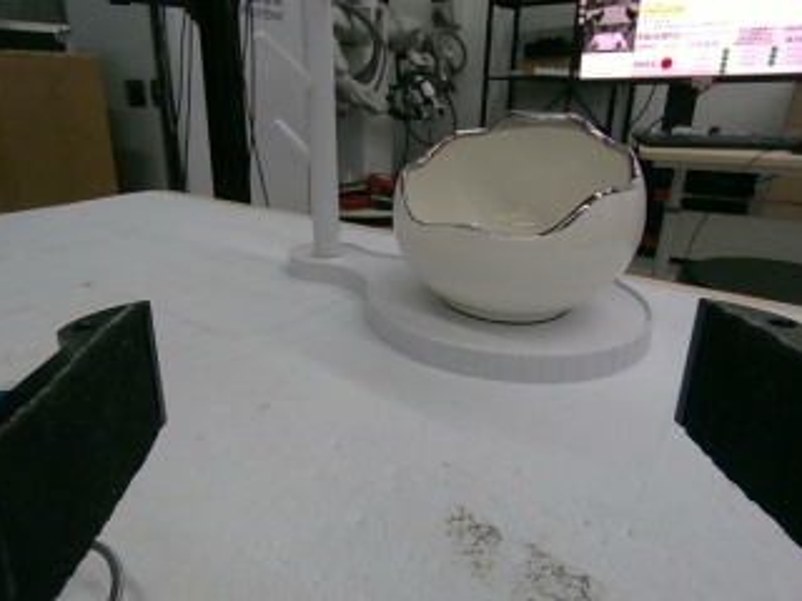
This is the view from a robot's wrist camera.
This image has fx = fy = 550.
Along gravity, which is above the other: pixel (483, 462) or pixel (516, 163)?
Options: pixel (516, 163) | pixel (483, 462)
pixel (516, 163)
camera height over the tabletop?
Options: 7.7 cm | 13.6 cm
13.6 cm
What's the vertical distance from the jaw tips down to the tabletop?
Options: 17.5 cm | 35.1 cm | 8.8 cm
8.8 cm
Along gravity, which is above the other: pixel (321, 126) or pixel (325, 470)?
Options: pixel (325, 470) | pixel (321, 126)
pixel (321, 126)
